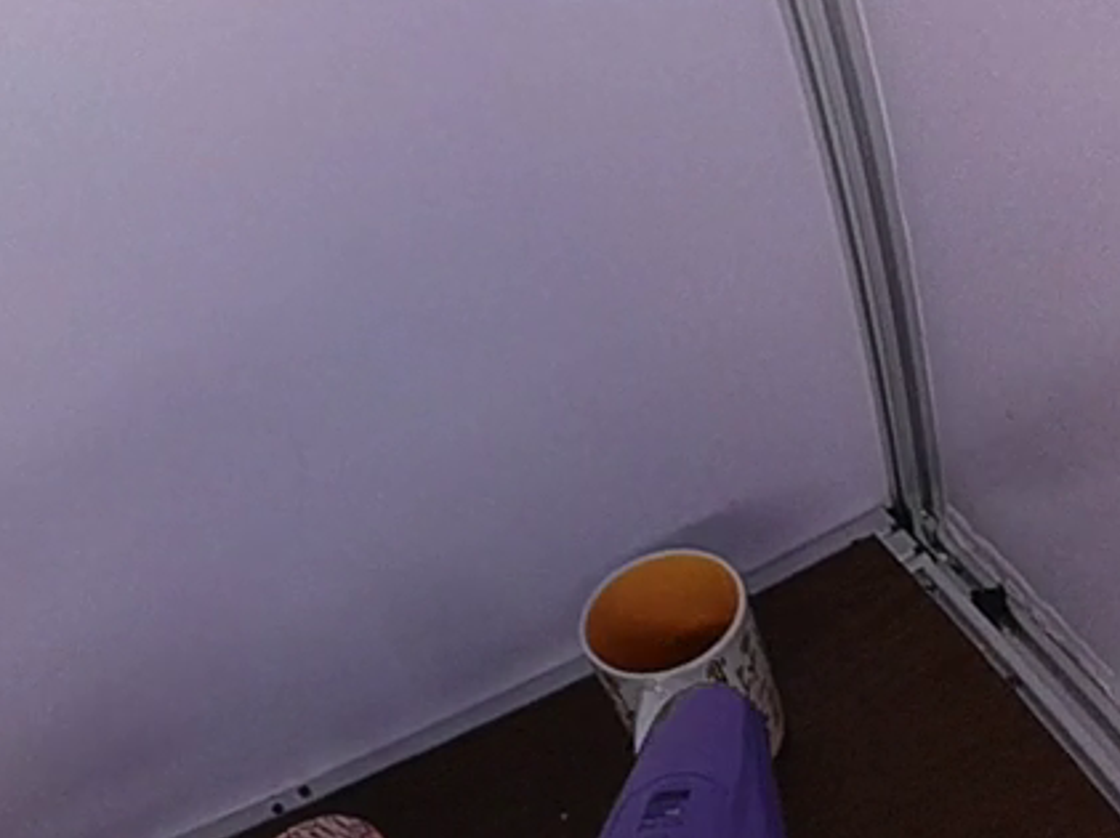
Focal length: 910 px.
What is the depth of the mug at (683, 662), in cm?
45.2
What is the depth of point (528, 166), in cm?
45.0
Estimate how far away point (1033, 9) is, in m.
0.29
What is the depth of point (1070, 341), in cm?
39.0
